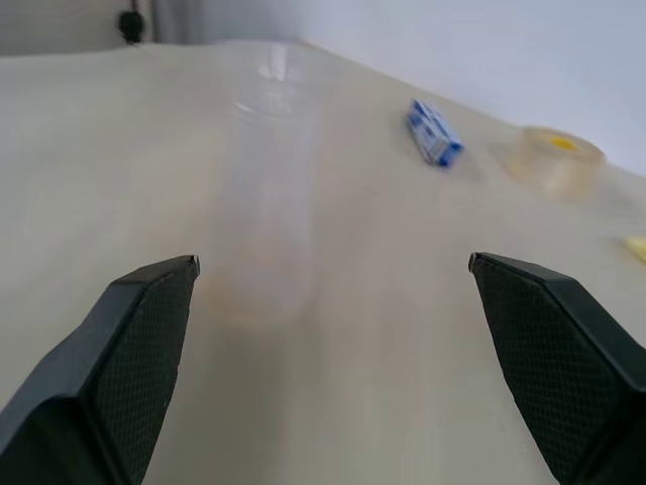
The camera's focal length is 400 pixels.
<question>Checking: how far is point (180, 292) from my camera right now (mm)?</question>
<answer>About 89 mm.</answer>
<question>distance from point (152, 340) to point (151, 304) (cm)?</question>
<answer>Roughly 0.6 cm.</answer>
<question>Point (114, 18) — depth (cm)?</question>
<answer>Approximately 89.9 cm.</answer>
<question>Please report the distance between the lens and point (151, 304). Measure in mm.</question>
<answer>It's about 73 mm away.</answer>
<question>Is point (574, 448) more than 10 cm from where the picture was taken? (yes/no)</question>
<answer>No</answer>
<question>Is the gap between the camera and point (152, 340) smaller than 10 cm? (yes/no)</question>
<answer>Yes</answer>
